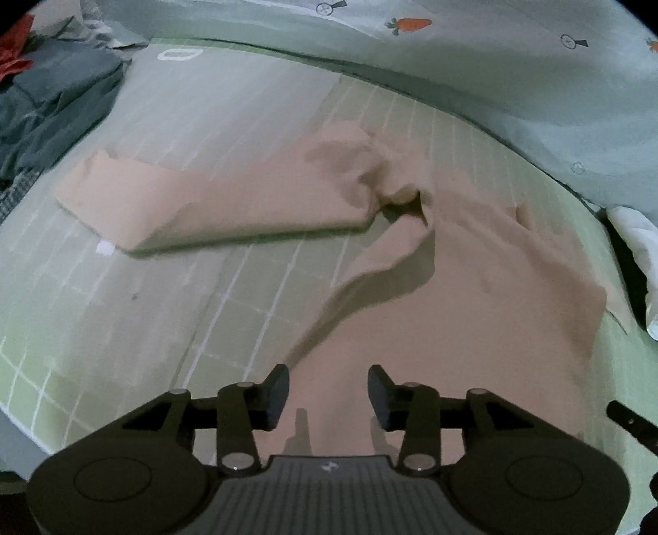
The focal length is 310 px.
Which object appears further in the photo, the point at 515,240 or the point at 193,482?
the point at 515,240

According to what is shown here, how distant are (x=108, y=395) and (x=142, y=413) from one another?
0.511 feet

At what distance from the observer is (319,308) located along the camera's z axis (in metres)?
0.247

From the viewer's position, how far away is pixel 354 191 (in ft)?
1.041

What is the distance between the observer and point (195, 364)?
210mm

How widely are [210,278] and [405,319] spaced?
0.169 m

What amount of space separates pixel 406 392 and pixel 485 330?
218 mm

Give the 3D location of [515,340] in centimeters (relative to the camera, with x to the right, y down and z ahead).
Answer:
(19.8, 4.4, 27.9)

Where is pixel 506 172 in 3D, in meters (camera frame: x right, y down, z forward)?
(0.312, -0.221, 0.439)

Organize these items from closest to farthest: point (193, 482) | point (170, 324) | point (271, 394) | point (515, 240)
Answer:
point (193, 482)
point (271, 394)
point (170, 324)
point (515, 240)

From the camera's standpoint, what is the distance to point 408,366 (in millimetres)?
242

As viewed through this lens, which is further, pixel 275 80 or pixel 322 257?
pixel 275 80

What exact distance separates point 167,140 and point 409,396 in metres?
0.379

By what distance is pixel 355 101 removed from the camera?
417 mm

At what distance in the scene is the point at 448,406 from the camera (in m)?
0.091

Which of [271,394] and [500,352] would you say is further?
[500,352]

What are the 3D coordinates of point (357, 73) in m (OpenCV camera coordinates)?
(0.058, -0.430, 0.471)

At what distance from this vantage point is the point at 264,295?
0.247 meters

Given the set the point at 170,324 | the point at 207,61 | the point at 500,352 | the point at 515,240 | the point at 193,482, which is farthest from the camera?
the point at 207,61

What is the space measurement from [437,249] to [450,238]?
0.029 metres

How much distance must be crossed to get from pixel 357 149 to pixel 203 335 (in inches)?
11.27

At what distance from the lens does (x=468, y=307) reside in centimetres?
28.2

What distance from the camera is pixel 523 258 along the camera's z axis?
1.112 ft
